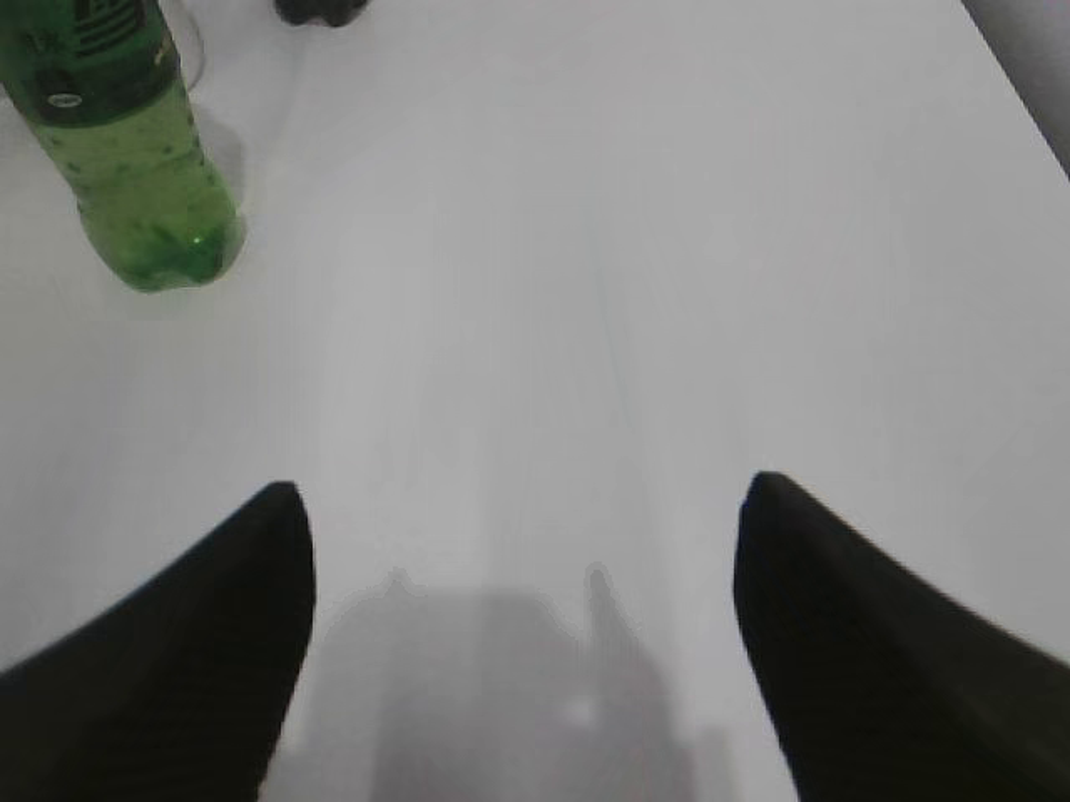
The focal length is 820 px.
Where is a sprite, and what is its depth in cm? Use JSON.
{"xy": [132, 159], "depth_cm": 30.3}
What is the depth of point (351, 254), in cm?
37.5
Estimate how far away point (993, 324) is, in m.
0.359
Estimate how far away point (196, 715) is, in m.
0.082
